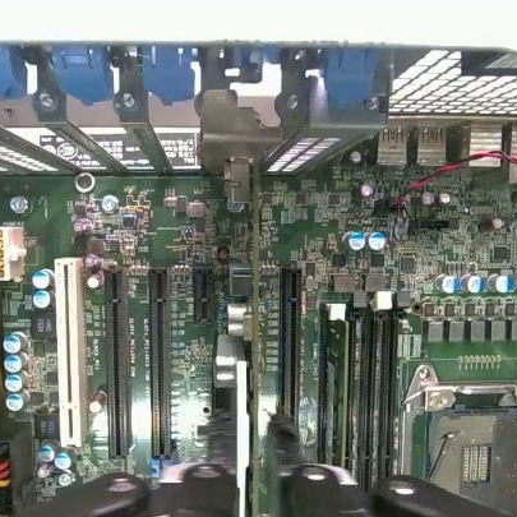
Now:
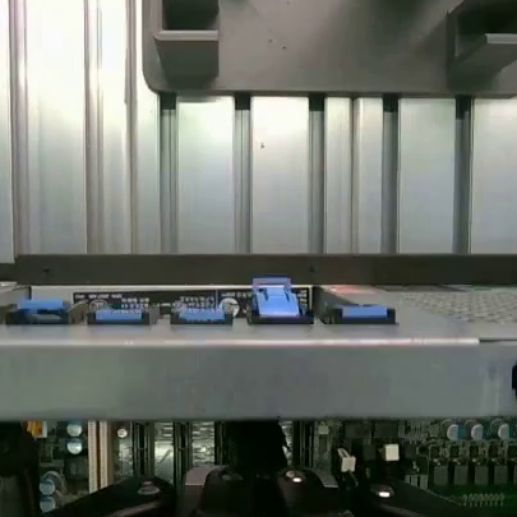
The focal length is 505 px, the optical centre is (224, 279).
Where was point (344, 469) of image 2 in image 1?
[332, 319]
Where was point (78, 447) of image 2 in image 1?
[45, 300]
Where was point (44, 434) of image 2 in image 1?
[6, 277]
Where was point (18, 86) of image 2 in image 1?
out of view
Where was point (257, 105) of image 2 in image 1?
out of view
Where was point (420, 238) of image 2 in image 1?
hidden
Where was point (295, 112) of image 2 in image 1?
out of view
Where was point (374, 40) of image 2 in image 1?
out of view
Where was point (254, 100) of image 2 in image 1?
out of view
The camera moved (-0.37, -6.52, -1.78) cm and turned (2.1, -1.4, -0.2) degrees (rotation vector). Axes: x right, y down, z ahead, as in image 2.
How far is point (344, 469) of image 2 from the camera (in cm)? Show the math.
Same point in image 1: (332, 319)
Lens distortion: small
Corrected for the turn = (332, 319) rotated by (-2.1, 1.4, 0.2) degrees = (345, 338)
Shift in y = 338 - 469 = -131 px
Pixels from centre = 338 - 279 = 59 px
Depth = (focal length * move down - pixels from centre * move ahead) / shift = (505 * (-6.52) - 59 * (-1.78)) / (-131) = (-3292.6 - (-105.02)) / (-131) = -3187.58 / (-131) = 24.3 cm
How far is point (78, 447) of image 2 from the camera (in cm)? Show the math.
Same point in image 1: (45, 300)
Lens distortion: small
Corrected for the turn = (45, 300) rotated by (-2.1, 1.4, 0.2) degrees = (58, 318)
Shift in y = 318 - 447 = -129 px
Pixels from centre = 318 - 279 = 39 px
Depth = (focal length * move down - pixels from centre * move ahead) / shift = (505 * (-6.52) - 39 * (-1.78)) / (-129) = (-3292.6 - (-69.42)) / (-129) = -3223.18 / (-129) = 25.0 cm
